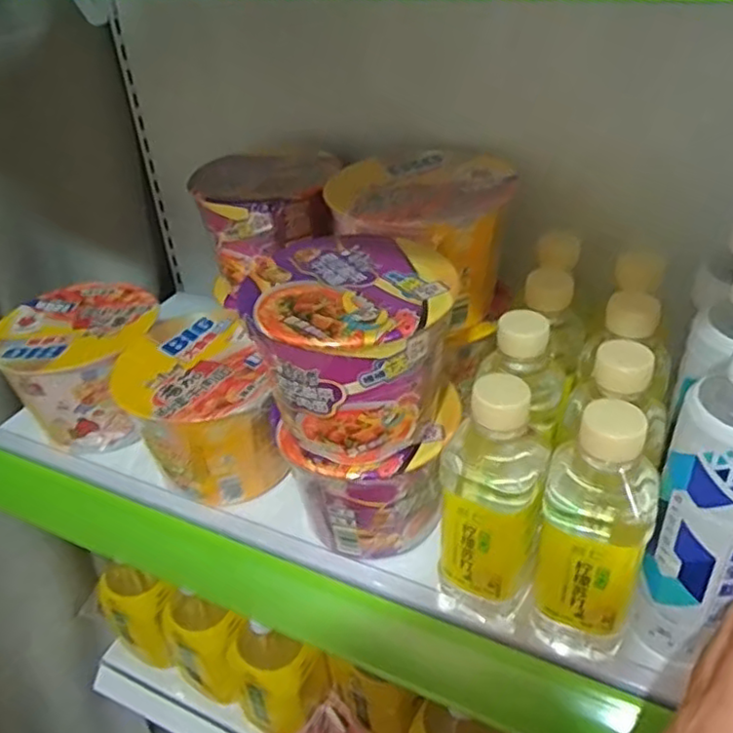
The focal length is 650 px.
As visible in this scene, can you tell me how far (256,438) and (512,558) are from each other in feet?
0.667

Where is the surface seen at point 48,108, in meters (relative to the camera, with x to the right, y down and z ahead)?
(-0.323, -0.261, 0.641)

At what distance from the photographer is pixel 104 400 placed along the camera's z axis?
0.554 m

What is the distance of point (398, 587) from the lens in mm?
466

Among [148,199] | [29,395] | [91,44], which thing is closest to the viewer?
[29,395]

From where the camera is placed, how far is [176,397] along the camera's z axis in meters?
0.486

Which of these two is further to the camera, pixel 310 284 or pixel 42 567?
pixel 42 567

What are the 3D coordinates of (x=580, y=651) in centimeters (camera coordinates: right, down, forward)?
(13.5, 18.0, 42.3)

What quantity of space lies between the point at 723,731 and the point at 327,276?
309 millimetres

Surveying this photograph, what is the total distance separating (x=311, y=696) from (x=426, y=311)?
58.3cm

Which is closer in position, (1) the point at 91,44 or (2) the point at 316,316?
(2) the point at 316,316

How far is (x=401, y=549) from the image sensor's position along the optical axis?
48.4cm

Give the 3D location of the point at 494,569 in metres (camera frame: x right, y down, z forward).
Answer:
(0.080, 0.128, 0.418)

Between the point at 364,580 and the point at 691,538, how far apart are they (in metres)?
0.219

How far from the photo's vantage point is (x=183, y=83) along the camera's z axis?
2.481 feet

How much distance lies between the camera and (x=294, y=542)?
0.505 meters

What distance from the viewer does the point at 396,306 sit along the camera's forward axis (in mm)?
376

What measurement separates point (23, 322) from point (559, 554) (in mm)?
498

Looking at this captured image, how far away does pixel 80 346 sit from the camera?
0.554 m

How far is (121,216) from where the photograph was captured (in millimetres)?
751

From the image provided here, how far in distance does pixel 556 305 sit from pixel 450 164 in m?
0.164

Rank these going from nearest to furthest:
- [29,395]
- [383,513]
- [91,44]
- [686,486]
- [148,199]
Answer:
[686,486] < [383,513] < [29,395] < [91,44] < [148,199]

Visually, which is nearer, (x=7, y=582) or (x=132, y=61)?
(x=132, y=61)
